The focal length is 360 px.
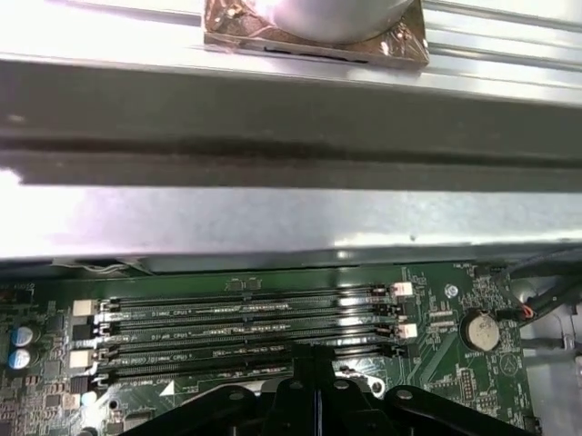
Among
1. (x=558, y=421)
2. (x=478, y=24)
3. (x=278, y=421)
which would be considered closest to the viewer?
(x=278, y=421)

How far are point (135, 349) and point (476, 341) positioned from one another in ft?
0.589

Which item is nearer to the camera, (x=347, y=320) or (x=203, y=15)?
(x=347, y=320)

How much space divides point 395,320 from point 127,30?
230 millimetres

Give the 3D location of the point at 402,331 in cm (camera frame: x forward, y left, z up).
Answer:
(18.0, -5.7, -5.5)

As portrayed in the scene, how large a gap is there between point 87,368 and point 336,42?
236mm

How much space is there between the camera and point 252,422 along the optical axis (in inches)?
3.95

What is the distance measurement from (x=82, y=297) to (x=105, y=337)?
2.4 centimetres

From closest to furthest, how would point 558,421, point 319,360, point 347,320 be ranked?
point 319,360 < point 347,320 < point 558,421

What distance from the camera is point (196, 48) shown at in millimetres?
227

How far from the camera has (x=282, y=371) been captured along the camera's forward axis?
0.176 meters

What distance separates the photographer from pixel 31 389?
155 millimetres

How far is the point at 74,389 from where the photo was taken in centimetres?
14.4

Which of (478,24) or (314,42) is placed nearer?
(314,42)

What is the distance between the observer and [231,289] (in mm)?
181

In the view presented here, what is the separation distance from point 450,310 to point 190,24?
23.8 centimetres

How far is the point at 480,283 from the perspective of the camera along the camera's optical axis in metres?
0.215

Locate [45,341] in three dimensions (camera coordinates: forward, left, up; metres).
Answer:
(0.160, 0.110, -0.053)

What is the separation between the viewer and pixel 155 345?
0.168 m

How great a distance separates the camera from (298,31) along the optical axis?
23.4 cm

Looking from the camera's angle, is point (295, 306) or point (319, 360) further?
point (295, 306)

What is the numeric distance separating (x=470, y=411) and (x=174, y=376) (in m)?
0.127

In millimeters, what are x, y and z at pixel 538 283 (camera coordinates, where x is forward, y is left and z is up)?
(242, -169, -41)
